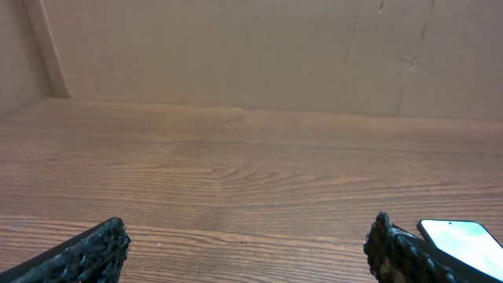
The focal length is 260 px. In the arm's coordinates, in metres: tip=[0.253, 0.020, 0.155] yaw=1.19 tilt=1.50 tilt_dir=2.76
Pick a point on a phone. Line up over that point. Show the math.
Phone: at (461, 238)
Spot straight below the gripper: below the picture
Gap right in the picture: about 0.251 m
Gap up in the picture: about 0.133 m
Picture right, in the arm's axes = (cos(yaw), sin(yaw)) = (cos(1.19), sin(1.19)) = (0.372, 0.928)
Picture up, in the arm's axes = (-sin(yaw), cos(yaw)) = (-0.928, 0.372)
Move = gap right * picture right + gap up * picture up = 0.251 * (0.372, 0.928) + 0.133 * (-0.928, 0.372) = (-0.030, 0.282) m
Target = tip + move = (0.253, 0.020) + (-0.030, 0.282) = (0.223, 0.302) m
Distance to move = sqrt((-0.030)^2 + 0.282^2) = 0.284 m
Lined up to begin with (within 0.02 m)? 0.284 >= 0.02, so no
